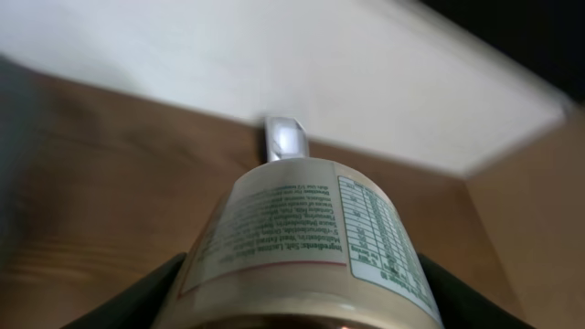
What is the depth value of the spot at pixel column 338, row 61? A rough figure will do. 572 mm
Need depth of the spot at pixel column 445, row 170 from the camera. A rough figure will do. 1073 mm
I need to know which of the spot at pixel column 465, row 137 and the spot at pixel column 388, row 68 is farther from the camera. the spot at pixel column 465, row 137
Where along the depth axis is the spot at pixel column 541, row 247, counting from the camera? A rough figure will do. 843 mm
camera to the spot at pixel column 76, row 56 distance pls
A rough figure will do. 504 mm
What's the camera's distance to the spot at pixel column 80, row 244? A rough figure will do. 425 mm
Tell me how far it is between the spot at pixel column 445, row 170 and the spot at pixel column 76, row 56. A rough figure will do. 1103 mm
